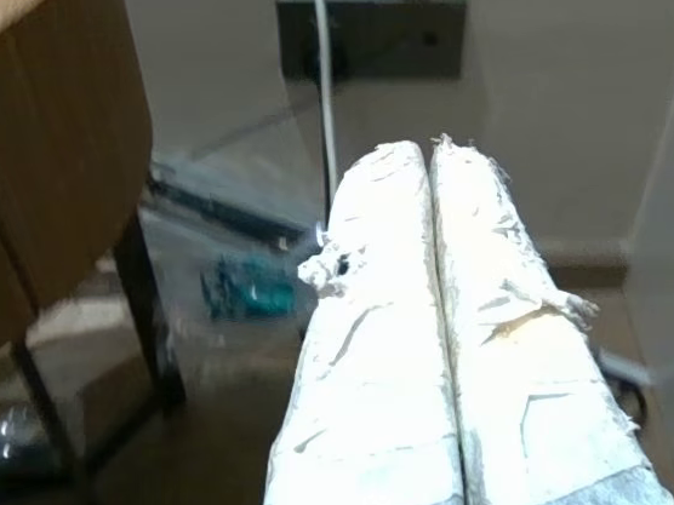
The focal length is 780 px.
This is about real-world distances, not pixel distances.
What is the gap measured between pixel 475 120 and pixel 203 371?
0.42 m

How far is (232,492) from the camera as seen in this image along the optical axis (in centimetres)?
81.2

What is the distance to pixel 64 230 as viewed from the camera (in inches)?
15.86

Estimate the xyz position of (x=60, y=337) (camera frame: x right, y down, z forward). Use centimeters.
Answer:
(-33.7, 10.3, 96.8)

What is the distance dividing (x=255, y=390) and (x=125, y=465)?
0.16 m

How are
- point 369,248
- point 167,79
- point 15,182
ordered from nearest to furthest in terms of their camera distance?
point 369,248 → point 15,182 → point 167,79

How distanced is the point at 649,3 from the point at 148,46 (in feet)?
1.52

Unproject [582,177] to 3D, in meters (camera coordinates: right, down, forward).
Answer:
(0.268, -0.081, 0.844)

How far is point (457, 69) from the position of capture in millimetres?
746

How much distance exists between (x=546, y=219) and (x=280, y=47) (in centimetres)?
37.2

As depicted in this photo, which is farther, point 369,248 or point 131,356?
point 131,356

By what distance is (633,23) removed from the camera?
69.7 centimetres

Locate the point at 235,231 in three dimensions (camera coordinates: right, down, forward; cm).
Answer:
(-10.8, -2.2, 84.2)

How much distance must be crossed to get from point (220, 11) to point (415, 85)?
200 mm

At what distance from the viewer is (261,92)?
777 millimetres

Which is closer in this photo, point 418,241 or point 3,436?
point 418,241

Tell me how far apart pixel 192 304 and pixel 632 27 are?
1.667ft

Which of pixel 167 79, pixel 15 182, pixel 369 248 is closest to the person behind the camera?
pixel 369 248

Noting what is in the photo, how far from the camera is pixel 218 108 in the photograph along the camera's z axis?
795mm

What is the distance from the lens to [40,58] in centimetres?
34.9

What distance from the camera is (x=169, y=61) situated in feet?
2.47

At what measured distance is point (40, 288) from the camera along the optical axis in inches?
15.80
